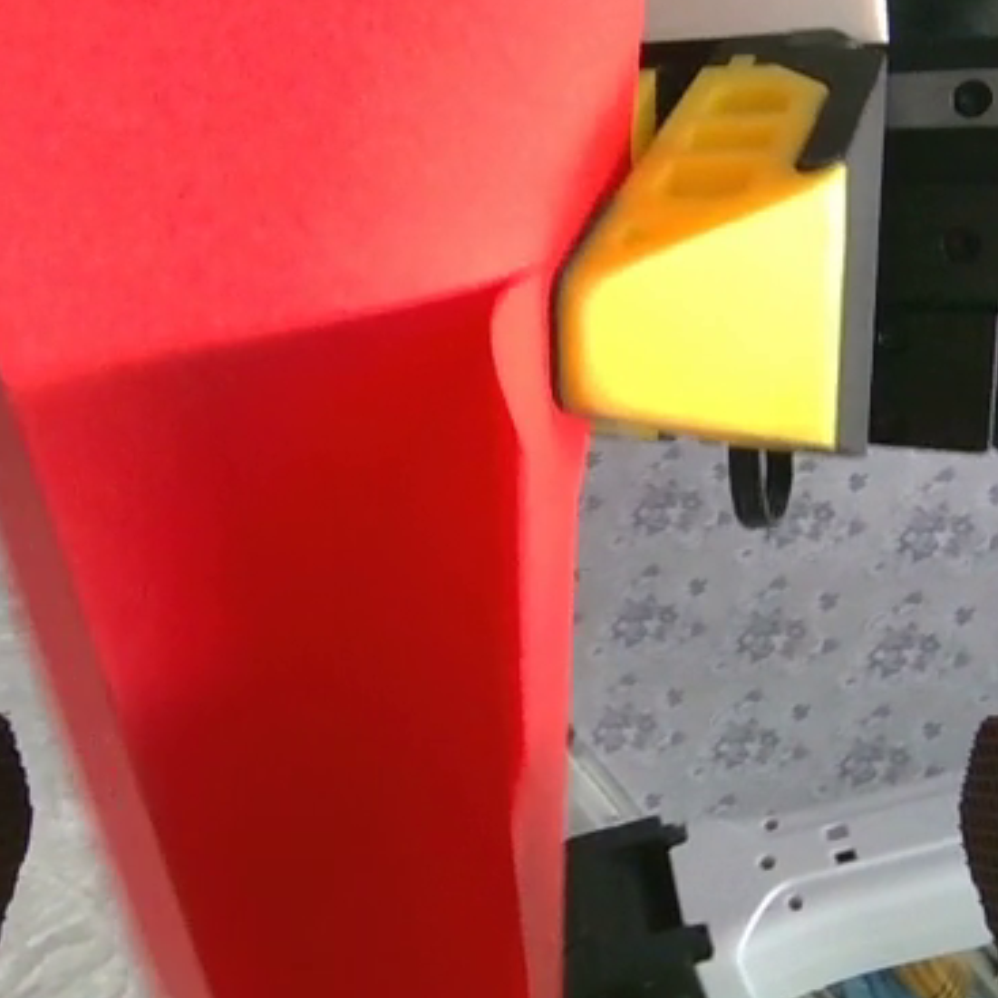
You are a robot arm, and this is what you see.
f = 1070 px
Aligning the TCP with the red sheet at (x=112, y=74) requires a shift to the left.
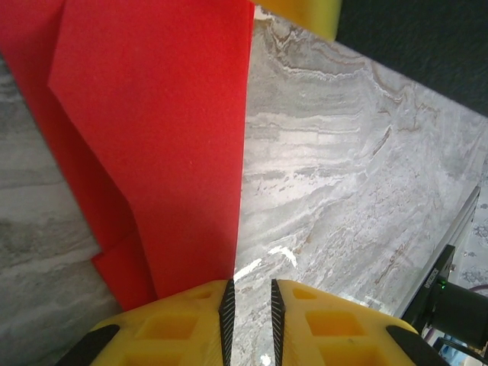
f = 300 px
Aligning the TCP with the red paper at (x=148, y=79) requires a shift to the left.
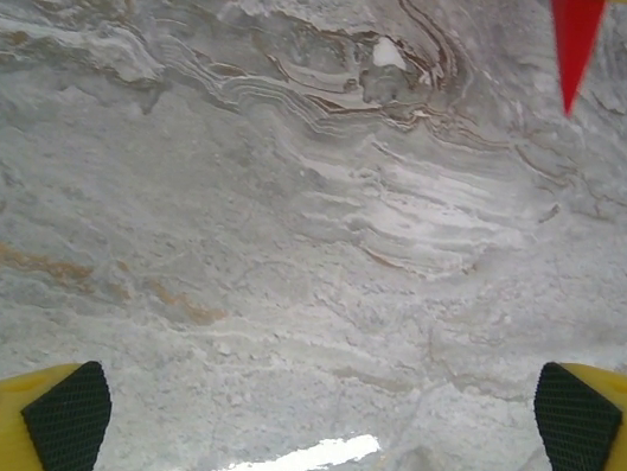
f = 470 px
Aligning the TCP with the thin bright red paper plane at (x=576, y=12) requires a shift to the right.
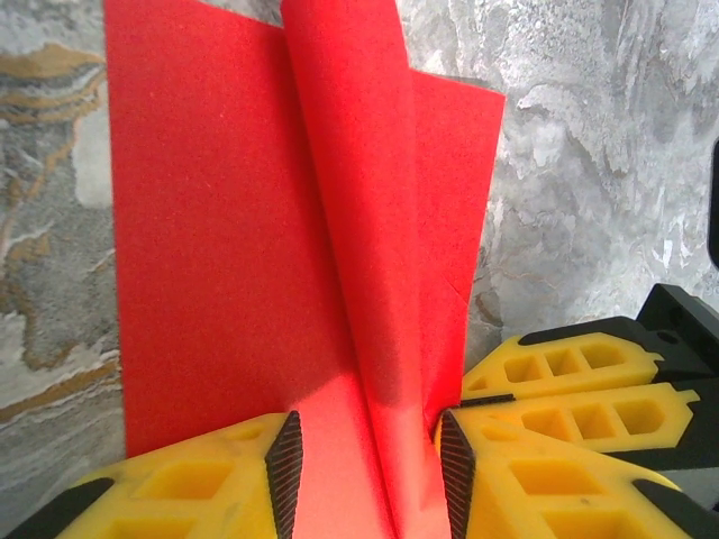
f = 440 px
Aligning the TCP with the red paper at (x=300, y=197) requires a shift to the left.
